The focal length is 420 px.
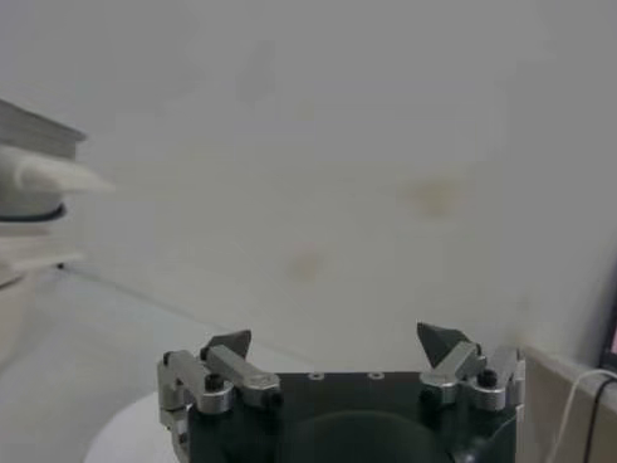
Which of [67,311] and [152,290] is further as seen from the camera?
[152,290]

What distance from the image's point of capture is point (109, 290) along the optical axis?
64.3cm

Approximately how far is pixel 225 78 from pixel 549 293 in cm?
64.5

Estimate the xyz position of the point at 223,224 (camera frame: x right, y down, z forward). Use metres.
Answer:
(-0.138, -0.011, 0.673)

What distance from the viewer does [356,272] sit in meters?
0.68

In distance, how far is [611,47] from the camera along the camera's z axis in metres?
0.67

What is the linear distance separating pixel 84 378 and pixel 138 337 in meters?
0.12

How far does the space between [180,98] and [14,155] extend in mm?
430

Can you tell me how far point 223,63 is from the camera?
26.47 inches

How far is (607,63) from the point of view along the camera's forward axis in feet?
2.20

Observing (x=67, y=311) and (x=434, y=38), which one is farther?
(x=434, y=38)

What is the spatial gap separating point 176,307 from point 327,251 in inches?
10.22

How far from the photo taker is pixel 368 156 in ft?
2.20

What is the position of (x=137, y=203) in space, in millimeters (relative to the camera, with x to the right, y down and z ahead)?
(-273, -45, 668)

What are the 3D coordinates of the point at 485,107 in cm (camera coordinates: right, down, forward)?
(28.8, -20.1, 66.8)

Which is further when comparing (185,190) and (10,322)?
(185,190)

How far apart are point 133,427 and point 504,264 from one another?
0.59m

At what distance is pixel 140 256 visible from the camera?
66.9cm

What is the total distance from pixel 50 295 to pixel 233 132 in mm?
350

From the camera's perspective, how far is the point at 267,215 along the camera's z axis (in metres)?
0.67

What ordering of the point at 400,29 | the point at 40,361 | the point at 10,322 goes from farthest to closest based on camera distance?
1. the point at 400,29
2. the point at 40,361
3. the point at 10,322

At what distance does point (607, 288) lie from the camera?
2.246ft

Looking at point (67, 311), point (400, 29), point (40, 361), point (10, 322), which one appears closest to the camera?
point (10, 322)
